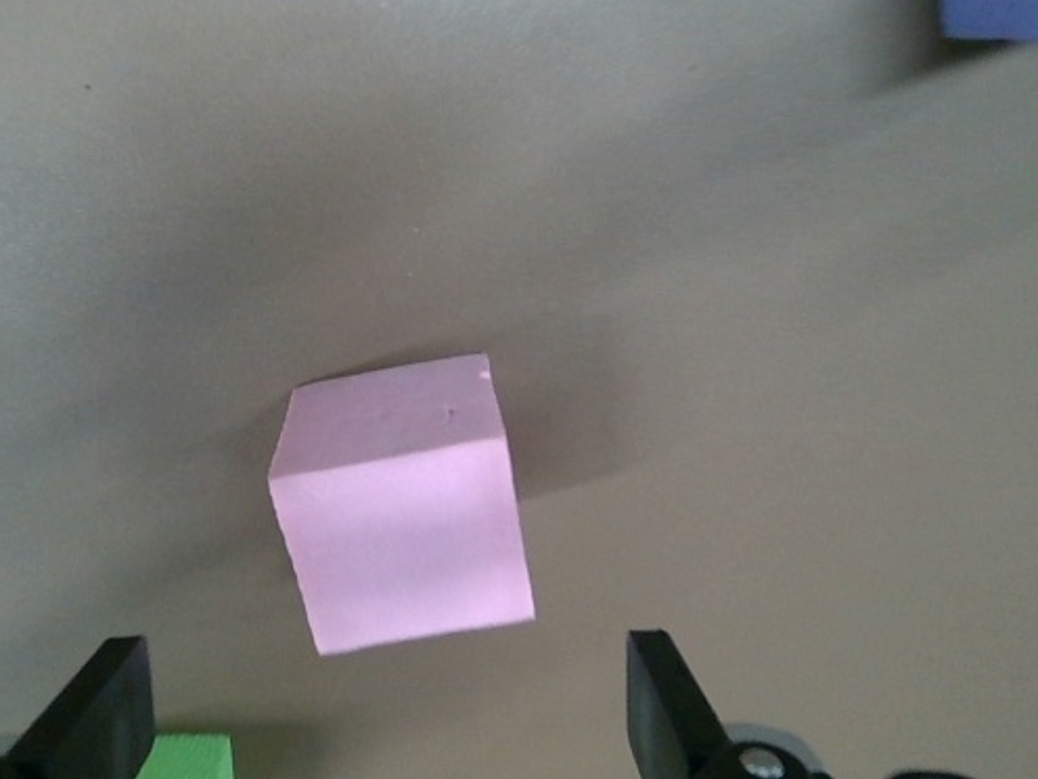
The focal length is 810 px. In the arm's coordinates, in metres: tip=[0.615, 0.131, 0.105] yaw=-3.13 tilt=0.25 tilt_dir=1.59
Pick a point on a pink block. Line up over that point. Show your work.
Pink block: at (390, 480)
Going straight down, the gripper lands at: (399, 529)
Gap right in the picture ≈ -0.002 m
Gap up in the picture ≈ 0.013 m
Picture right, in the arm's axes = (cos(yaw), sin(yaw)) = (cos(-3.13), sin(-3.13)) = (-1.000, -0.012)
Picture up, in the arm's axes = (-sin(yaw), cos(yaw)) = (0.012, -1.000)
Move = gap right × picture right + gap up × picture up = -0.002 × (-1.000, -0.012) + 0.013 × (0.012, -1.000) = (0.002, -0.013) m
Goal = tip + move = (0.615, 0.131) + (0.002, -0.013) = (0.617, 0.118) m
Distance to move = √(0.002² + (-0.013)²) = 0.013 m
Lined up before the move (within 0.02 m)? 0.013 < 0.02, so yes
